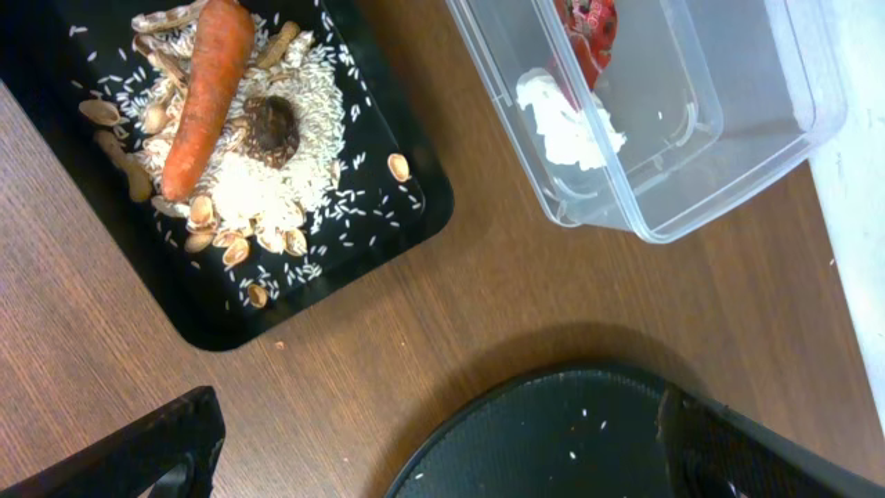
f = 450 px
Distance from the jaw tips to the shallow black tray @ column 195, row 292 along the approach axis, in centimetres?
17.8 centimetres in the pointing direction.
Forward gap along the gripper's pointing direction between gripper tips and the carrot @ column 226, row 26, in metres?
Estimated 0.217 metres.
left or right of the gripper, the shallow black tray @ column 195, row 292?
Left.
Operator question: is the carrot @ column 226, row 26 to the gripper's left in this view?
Yes.
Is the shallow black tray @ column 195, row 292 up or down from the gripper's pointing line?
Move the gripper down.
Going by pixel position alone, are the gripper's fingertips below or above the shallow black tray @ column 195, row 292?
In the frame, the gripper's fingertips are below the shallow black tray @ column 195, row 292.
